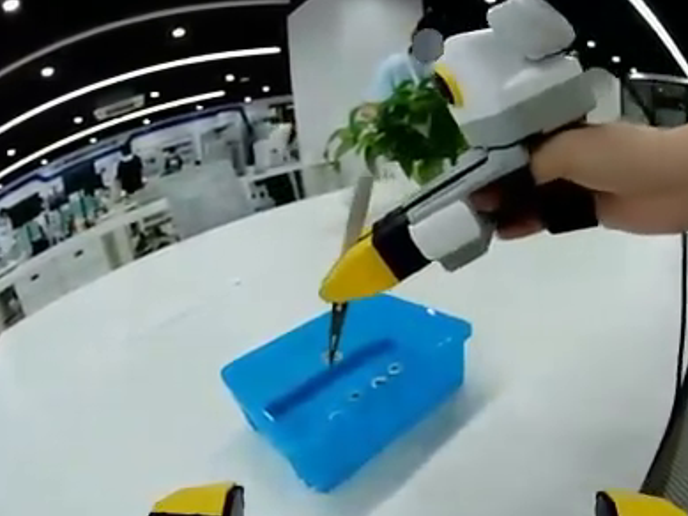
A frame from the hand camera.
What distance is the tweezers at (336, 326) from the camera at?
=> approx. 8.8 in
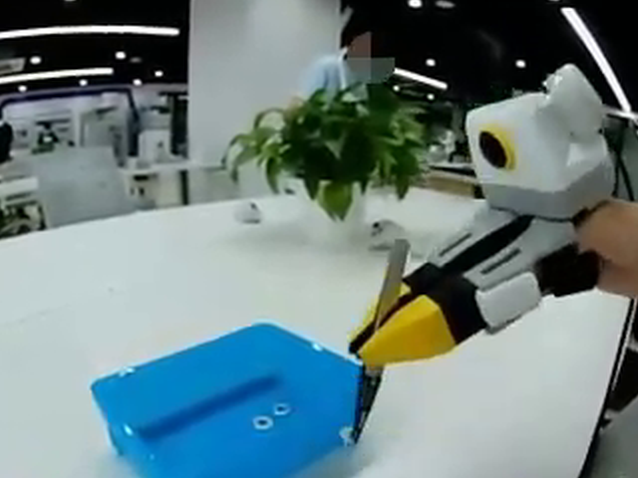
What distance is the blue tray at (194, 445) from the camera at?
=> approx. 10.5 in
